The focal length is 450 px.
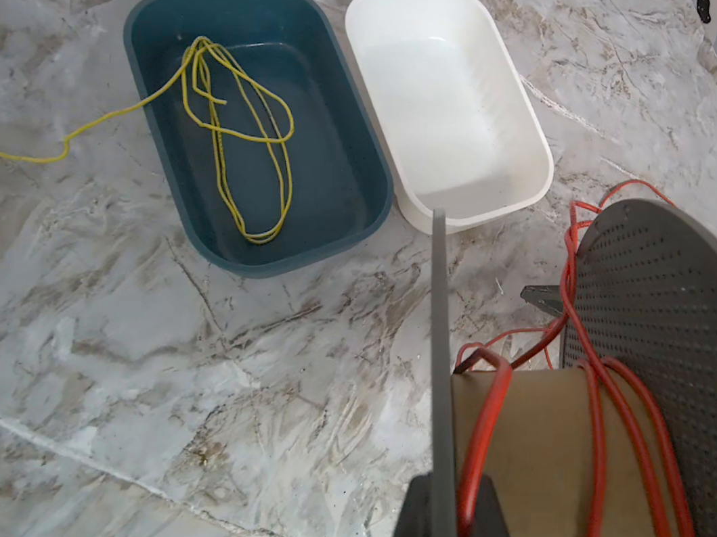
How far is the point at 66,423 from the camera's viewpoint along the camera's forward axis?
388mm

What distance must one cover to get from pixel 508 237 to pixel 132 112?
0.370 m

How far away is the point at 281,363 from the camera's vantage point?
1.358 ft

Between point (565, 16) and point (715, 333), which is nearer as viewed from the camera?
point (715, 333)

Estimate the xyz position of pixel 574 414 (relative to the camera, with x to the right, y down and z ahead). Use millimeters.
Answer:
(65, 41, 127)

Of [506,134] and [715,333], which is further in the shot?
[506,134]

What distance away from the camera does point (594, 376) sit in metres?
0.137

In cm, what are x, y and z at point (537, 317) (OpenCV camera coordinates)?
(18.9, 4.9, 45.2)

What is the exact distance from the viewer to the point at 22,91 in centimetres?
44.6

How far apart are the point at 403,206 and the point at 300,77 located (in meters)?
0.168

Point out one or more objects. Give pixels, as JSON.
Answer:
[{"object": "loose wire", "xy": [209, 124]}]

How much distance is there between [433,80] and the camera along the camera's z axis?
0.505 meters

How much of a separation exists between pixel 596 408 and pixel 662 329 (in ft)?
0.099

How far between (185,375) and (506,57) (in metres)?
0.407

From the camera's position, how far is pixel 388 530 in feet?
1.280

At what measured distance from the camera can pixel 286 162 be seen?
1.463 feet

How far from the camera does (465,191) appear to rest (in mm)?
477

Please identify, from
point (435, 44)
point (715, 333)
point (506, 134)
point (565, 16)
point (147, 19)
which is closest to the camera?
point (715, 333)
